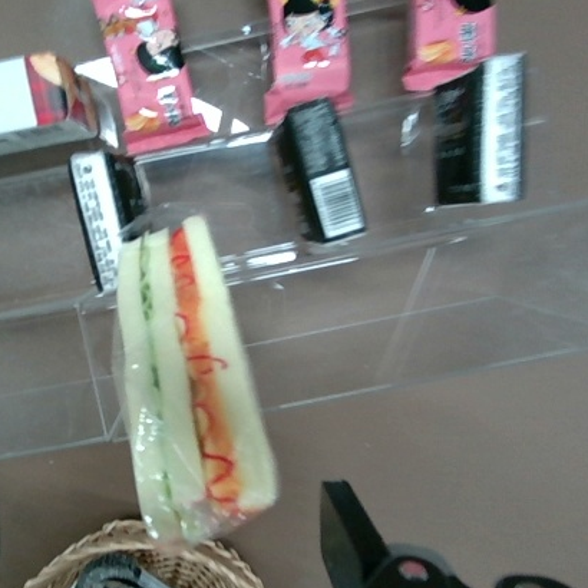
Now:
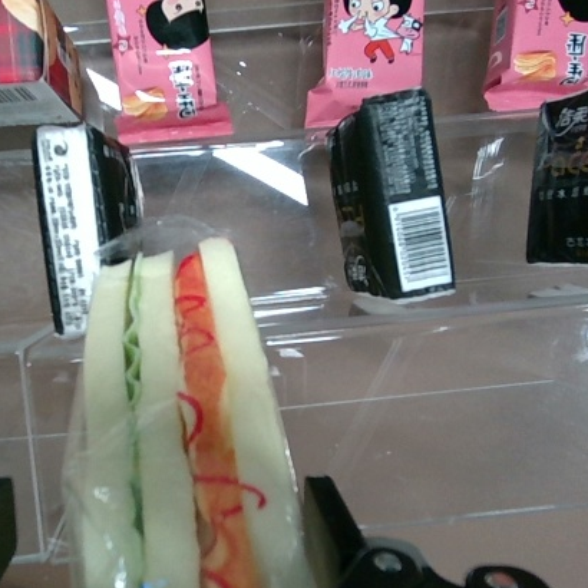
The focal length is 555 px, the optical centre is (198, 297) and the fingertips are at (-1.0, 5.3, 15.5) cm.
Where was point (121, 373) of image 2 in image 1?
[140, 307]
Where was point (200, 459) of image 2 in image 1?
[189, 347]
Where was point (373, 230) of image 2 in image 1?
[305, 197]
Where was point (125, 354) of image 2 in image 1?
[142, 295]
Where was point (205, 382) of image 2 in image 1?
[189, 304]
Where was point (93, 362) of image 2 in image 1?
[123, 303]
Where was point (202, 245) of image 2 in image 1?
[185, 222]
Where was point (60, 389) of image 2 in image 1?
[106, 326]
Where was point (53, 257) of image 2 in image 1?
[90, 241]
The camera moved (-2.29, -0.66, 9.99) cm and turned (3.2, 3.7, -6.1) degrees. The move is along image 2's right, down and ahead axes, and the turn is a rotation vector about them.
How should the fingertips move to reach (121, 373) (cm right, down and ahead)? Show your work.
In image 1: (140, 307)
Lens distortion: small
Corrected for the turn = (140, 307) rotated by (-3.2, -3.7, 6.1) degrees = (101, 330)
Disparity in y = 330 − 373 = -43 px
Pixels from centre = 330 − 297 = 33 px
Depth = (focal length × move down − pixels from centre × move ahead) / disparity = (555 × (-0.66) − 33 × 9.99) / (-43) = (-366.3 − 329.67) / (-43) = -695.97 / (-43) = 16.2 cm
Right of the camera = (x − centre x) × depth / focal length = (121 − 198) × 16.2 / 555 = -2.2 cm
Down from the camera = (y − centre y) × depth / focal length = (373 − 297) × 16.2 / 555 = 2.2 cm
Offset = (right, down, depth) − fingertips = (-2.2, 2.2, 16.2) − (-1.0, 5.3, 15.5) = (-1.2, -3.1, 0.7) cm
If I closed now, would that point be between the fingertips? no
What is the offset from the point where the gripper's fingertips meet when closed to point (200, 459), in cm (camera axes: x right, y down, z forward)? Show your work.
In image 1: (189, 347)
Lens distortion: small
Corrected for the turn = (189, 347) rotated by (-3.2, -3.7, 6.1) degrees = (146, 375)
Disparity in y = 375 − 459 = -84 px
Pixels from centre = 375 − 297 = 78 px
Depth = (focal length × move down − pixels from centre × move ahead) / disparity = (555 × (-0.66) − 78 × 9.99) / (-84) = (-366.3 − 779.22) / (-84) = -1145.52 / (-84) = 13.6 cm
Right of the camera = (x − centre x) × depth / focal length = (200 − 198) × 13.6 / 555 = 0.0 cm
Down from the camera = (y − centre y) × depth / focal length = (459 − 297) × 13.6 / 555 = 4.0 cm
Offset = (right, down, depth) − fingertips = (0.0, 4.0, 13.6) − (-1.0, 5.3, 15.5) = (1.0, -1.3, -1.9) cm
If I closed now, would that point be between the fingertips? maybe
